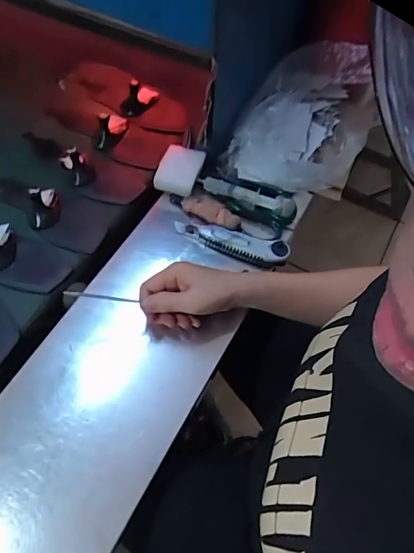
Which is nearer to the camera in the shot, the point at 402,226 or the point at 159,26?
the point at 159,26

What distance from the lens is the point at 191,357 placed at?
52.3 centimetres

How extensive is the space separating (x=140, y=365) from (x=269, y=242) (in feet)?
0.789

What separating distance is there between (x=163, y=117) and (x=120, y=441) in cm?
52.8

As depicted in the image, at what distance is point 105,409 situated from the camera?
48.3cm

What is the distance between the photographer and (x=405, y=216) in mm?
1773

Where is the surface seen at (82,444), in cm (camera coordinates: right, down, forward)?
(-13.5, 18.3, 45.7)

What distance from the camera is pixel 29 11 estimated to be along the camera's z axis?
0.595m

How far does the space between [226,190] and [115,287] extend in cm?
22.0

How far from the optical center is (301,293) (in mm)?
504

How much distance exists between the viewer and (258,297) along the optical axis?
497mm

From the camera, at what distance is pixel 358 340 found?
329 mm

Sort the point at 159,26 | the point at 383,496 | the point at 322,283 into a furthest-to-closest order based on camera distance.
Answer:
the point at 159,26
the point at 322,283
the point at 383,496

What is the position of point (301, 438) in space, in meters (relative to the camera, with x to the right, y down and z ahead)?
(0.069, 0.119, 0.307)

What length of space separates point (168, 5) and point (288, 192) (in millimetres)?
290

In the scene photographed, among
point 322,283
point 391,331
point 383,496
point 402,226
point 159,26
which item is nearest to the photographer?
point 391,331

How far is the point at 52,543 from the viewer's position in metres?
0.408

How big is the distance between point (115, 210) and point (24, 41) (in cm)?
32.3

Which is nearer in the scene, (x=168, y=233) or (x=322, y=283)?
(x=322, y=283)

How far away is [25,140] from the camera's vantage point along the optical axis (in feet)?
2.243

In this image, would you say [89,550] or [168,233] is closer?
[89,550]

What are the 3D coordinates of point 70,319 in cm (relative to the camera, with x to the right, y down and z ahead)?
(-17.1, 5.3, 52.6)

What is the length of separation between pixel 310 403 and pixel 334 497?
0.261 ft
